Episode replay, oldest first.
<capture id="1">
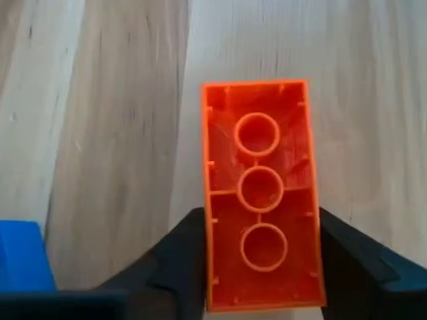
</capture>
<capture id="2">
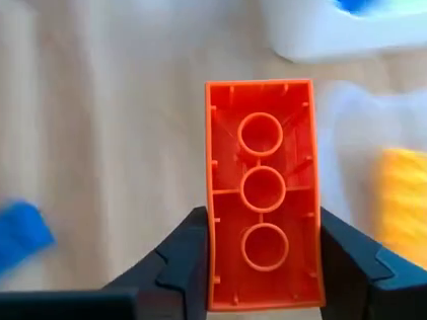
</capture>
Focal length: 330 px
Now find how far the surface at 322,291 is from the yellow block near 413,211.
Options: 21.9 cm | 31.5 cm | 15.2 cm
15.2 cm
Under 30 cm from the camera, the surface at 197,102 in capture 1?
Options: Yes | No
Yes
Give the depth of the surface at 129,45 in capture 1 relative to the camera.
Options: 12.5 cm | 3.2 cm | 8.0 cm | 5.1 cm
12.5 cm
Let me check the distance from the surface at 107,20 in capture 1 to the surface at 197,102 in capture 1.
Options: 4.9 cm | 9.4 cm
4.9 cm
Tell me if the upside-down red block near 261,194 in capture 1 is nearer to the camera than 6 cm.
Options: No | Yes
No
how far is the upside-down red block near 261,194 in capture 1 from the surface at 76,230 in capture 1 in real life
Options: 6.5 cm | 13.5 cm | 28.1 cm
6.5 cm
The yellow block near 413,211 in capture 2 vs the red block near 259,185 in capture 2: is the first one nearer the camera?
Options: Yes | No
No
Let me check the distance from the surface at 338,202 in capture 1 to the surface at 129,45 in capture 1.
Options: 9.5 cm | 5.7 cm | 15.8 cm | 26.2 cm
9.5 cm
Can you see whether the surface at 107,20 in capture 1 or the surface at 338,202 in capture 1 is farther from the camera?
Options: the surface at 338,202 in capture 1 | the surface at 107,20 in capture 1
the surface at 107,20 in capture 1
